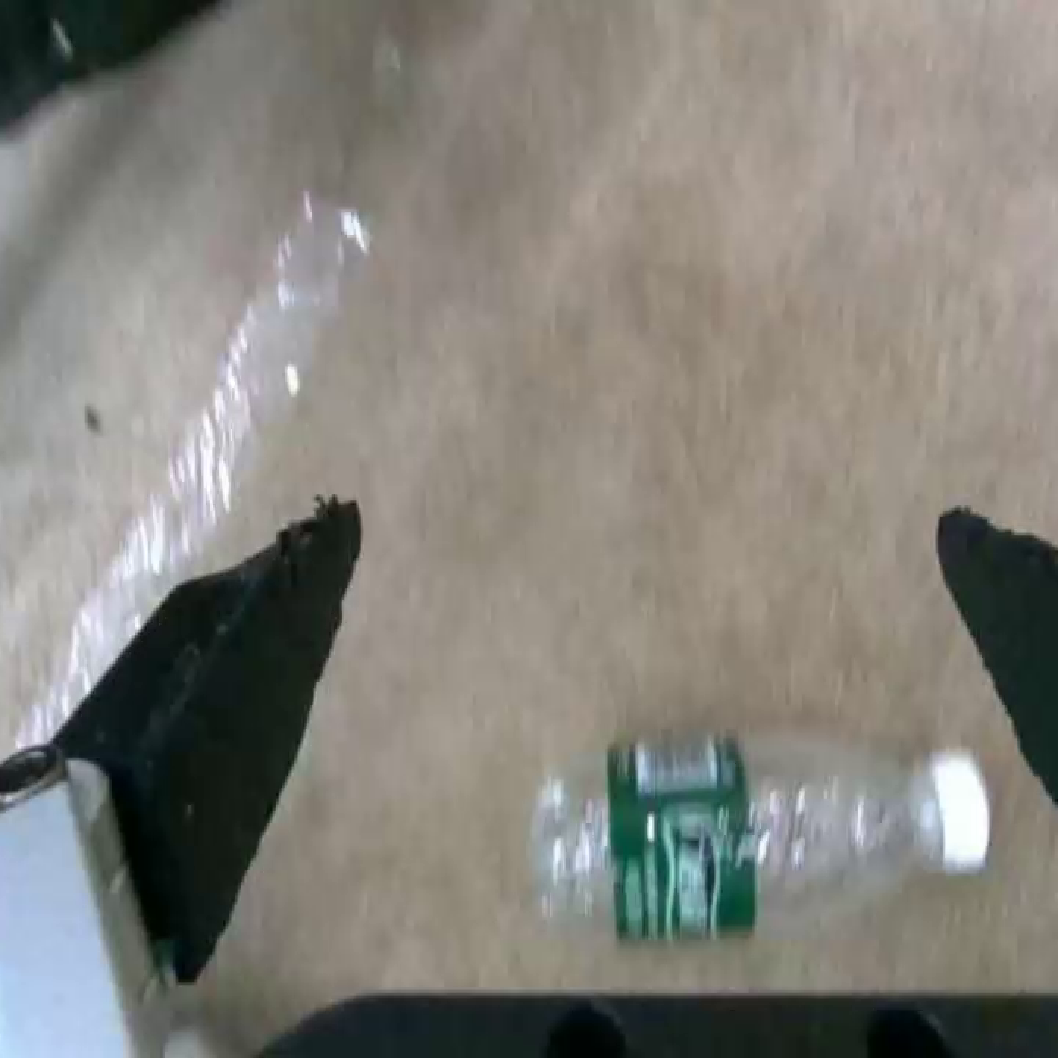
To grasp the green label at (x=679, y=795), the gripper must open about 5.2 cm.
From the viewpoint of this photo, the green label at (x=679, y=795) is 27.1 cm away.
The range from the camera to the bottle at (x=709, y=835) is 26.6 cm.
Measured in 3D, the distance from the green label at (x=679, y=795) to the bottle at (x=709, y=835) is 1.5 cm.
